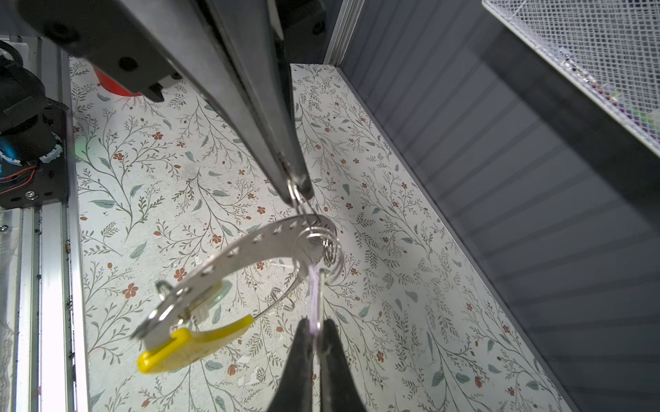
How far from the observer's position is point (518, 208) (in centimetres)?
49.6

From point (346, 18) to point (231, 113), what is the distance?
2.844 ft

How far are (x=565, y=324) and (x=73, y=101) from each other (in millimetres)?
1073

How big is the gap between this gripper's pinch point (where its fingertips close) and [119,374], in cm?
35.1

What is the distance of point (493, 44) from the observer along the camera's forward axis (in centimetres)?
47.3

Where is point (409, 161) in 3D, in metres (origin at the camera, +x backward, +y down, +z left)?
(-0.705, -0.111, -0.280)

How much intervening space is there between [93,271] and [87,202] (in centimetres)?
11.4

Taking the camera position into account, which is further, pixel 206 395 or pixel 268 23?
pixel 206 395

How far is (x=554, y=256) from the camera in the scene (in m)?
0.462

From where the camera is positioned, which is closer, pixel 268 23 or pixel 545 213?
pixel 268 23

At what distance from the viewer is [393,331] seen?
0.425 m

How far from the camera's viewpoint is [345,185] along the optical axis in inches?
22.25

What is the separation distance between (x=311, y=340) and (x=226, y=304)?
0.336 meters

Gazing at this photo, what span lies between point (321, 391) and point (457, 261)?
1.983 ft

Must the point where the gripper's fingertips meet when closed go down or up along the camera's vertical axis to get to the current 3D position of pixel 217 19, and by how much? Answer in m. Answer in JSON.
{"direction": "up", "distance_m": 0.099}

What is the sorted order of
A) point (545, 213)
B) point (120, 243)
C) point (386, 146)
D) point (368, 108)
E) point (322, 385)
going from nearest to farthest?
point (322, 385) → point (120, 243) → point (545, 213) → point (386, 146) → point (368, 108)

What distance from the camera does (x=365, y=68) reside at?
0.774 m

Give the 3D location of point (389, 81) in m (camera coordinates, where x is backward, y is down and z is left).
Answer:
(-0.706, -0.342, -0.218)

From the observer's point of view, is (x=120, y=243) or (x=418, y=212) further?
(x=418, y=212)

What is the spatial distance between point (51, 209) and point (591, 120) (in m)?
0.876

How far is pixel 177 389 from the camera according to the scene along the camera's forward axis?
11.79 inches

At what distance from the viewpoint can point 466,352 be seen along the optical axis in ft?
1.469

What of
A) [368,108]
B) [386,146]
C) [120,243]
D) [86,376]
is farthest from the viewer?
[368,108]

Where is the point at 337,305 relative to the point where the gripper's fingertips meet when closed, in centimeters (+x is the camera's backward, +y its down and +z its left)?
(-32.2, 12.7, -3.5)

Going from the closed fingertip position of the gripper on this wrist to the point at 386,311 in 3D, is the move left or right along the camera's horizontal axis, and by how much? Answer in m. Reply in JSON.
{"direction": "right", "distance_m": 0.132}

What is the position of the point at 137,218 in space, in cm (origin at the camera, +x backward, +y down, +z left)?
(-38.5, 2.8, 30.0)

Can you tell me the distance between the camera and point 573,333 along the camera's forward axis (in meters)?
0.463
